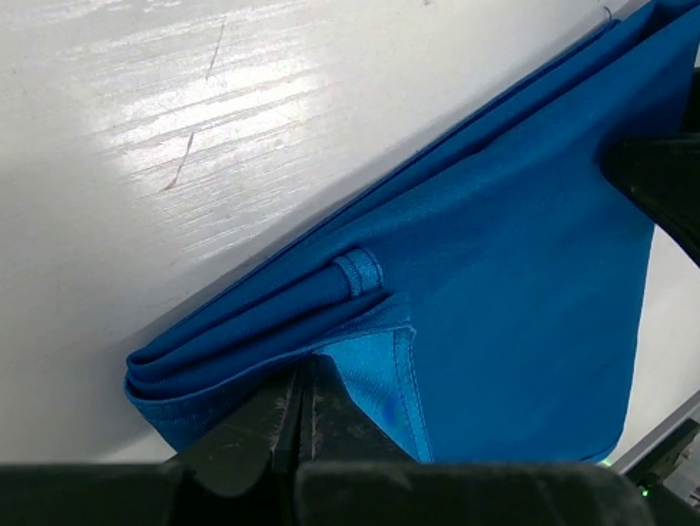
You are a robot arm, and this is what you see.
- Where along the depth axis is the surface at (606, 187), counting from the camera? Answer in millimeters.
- ~188 millimeters.
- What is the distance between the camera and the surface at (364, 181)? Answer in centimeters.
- ~13.6 centimeters.
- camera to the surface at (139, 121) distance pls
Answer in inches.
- ~3.8 inches.
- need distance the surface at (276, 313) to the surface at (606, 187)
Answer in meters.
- ~0.124 meters.
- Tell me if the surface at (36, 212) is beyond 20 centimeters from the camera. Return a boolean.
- False
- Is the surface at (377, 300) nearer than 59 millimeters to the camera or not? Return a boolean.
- False
